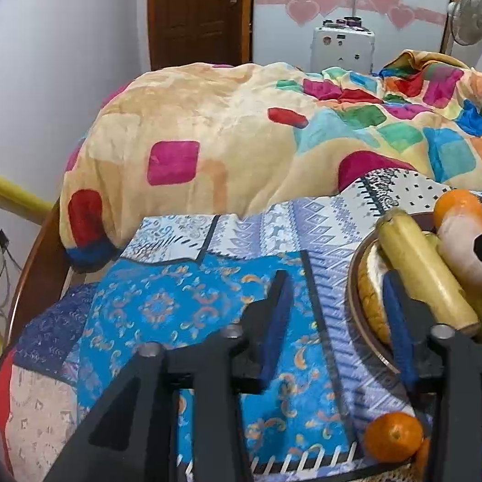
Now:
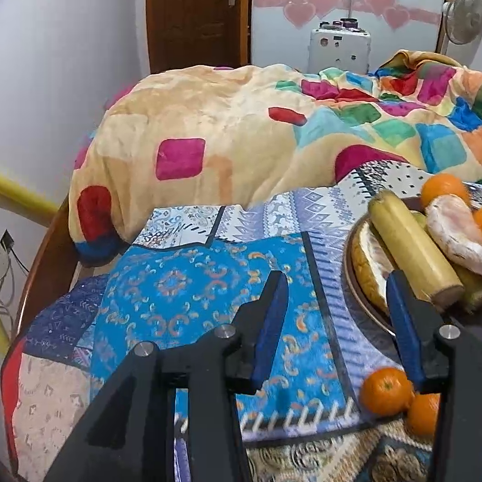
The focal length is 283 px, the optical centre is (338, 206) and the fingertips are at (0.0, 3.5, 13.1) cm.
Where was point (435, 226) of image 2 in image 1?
[449, 248]
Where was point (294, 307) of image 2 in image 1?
[291, 341]
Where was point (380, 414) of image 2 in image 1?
[386, 460]
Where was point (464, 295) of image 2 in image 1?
out of view
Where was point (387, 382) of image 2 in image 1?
[395, 432]
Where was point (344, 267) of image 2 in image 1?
[347, 294]
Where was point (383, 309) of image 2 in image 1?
[391, 346]
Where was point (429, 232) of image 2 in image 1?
[442, 255]
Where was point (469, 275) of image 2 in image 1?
out of view
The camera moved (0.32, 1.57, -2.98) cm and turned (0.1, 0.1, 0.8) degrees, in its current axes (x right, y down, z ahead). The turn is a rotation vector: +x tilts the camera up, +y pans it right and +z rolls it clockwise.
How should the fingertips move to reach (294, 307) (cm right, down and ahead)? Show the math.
Same point in image 1: (291, 341)
Lens distortion: too large to triangulate
Depth ≈ 21.1 cm
Right of the camera ≈ -3.5 cm
Down from the camera ≈ 8.0 cm
Offset = (right, down, depth) − fingertips = (-3.5, 8.0, 21.1) − (0.0, 3.5, 13.1) = (-3.5, 4.5, 8.0) cm
Between the fingers? no
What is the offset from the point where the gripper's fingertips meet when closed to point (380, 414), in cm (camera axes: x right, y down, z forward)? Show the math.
Same point in image 1: (386, 460)
Lens distortion: too large to triangulate
Depth ≈ 13.6 cm
Right of the camera ≈ 2.6 cm
Down from the camera ≈ 12.7 cm
Offset = (right, down, depth) − fingertips = (2.6, 12.7, 13.6) − (0.0, 3.5, 13.1) = (2.6, 9.2, 0.5) cm
Between the fingers? no
